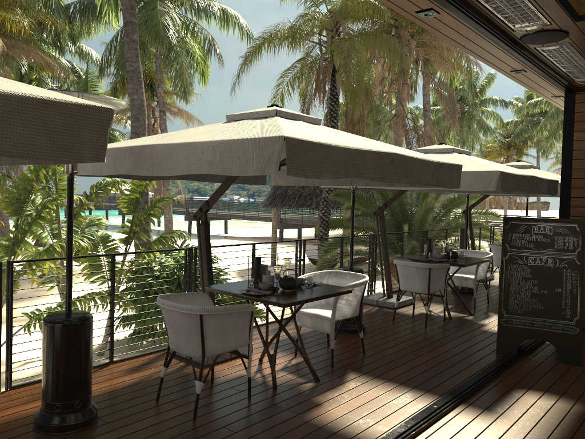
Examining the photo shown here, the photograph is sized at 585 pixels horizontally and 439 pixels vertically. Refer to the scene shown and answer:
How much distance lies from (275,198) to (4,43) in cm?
1275

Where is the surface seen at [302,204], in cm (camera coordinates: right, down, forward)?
(45, -22, 2279)

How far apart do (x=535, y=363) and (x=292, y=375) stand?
240 cm

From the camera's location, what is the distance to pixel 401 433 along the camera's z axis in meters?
3.29

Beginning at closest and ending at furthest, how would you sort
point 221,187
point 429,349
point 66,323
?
point 66,323 < point 221,187 < point 429,349

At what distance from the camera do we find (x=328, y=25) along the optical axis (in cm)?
1396

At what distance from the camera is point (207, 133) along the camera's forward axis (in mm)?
3604

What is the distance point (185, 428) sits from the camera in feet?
10.9

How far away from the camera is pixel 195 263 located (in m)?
5.18

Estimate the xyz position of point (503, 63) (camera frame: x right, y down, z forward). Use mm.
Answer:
(2175, -1510, 5219)

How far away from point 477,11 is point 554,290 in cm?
290

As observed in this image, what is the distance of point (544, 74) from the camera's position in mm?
5462

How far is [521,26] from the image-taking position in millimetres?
3933

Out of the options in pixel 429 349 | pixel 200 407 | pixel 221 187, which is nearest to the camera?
pixel 200 407

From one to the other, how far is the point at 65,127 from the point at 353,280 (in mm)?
3740

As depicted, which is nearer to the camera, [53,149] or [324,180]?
[53,149]

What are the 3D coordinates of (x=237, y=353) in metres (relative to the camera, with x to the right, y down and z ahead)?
(-0.43, 1.11, 3.92)

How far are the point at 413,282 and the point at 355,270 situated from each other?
90cm

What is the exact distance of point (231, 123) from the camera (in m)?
3.98

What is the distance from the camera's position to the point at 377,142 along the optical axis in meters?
4.36

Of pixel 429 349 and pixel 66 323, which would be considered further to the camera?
pixel 429 349

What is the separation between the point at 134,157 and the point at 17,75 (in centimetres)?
2790

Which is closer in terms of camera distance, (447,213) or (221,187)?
(221,187)
